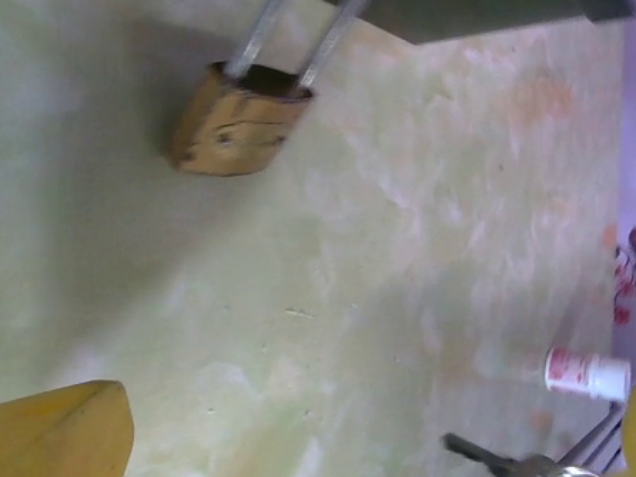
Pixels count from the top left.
Operator: With image x growing to the right, if the target is the padlock near (x=234, y=123) and the gripper is at the small white bottle near (x=583, y=373), is the error (target x minus gripper x) positive or negative?
Robot: negative
Operator: If a visual-servo error is the padlock near (x=234, y=123)'s pixel position minus the small white bottle near (x=583, y=373)'s, does the x part of that error point right or left?
Robot: left
Operator: In pixel coordinates with the origin at the top-left and y increasing downward, which has the larger y value: the small white bottle near (x=583, y=373) or the padlock near (x=234, y=123)?
Robot: the small white bottle
Operator: If paint floods the photo upward from the bottom, does the padlock near (x=234, y=123) stay clear of it longer than the key near (x=519, y=473)?
Robot: yes
